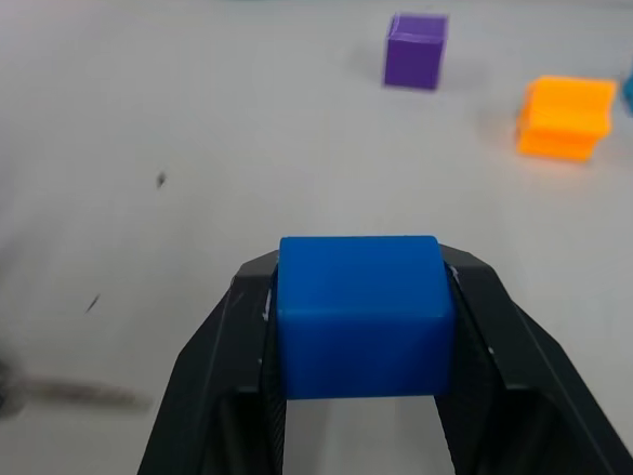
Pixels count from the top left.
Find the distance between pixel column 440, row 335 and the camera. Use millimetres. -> 71 millimetres.
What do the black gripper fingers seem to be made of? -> They seem to be made of black plastic.
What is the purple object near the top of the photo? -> It is a small purple cube-shaped block.
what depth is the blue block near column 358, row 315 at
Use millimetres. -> The depth is 69 millimetres.
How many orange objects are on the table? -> There is one orange object.
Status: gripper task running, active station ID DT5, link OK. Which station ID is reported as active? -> DT5
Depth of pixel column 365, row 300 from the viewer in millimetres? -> Close to 70 millimetres.
